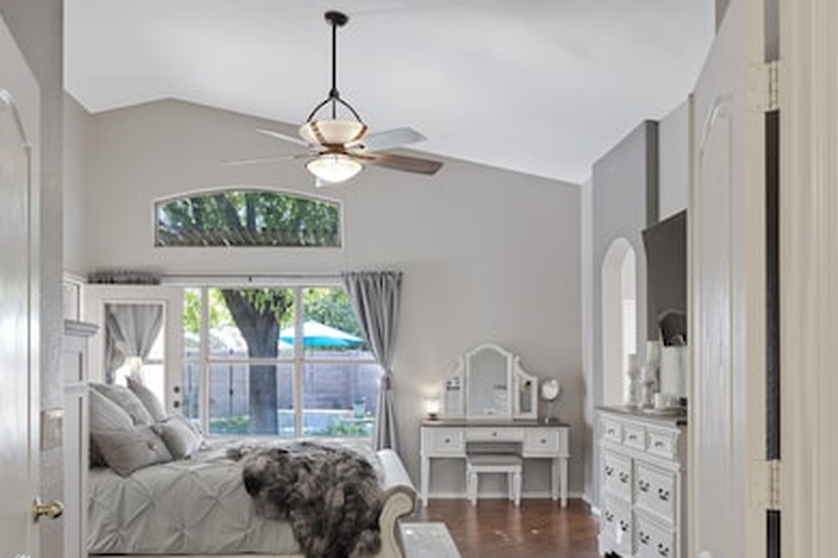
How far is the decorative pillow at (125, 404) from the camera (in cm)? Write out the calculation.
Edge pixels: (98, 383), (151, 425)
True span ≈ 38.9 cm
Apparent span = sqrt((151 - 98)^2 + (425 - 383)^2) = 68 px
Focal length ≈ 770 px
Distance = focal length * true span / apparent span = 770 * 38.9 / 68 = 440.5 cm
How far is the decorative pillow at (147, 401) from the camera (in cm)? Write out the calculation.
Edge pixels: (129, 375), (165, 421)
True span ≈ 37.2 cm
Apparent span = sqrt((165 - 129)^2 + (421 - 375)^2) = 58 px
Distance = focal length * true span / apparent span = 770 * 37.2 / 58 = 493.9 cm
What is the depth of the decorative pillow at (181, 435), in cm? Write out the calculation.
Edge pixels: (167, 416), (192, 456)
True span ≈ 26.5 cm
Apparent span = sqrt((192 - 167)^2 + (456 - 416)^2) = 47 px
Distance = focal length * true span / apparent span = 770 * 26.5 / 47 = 434.1 cm
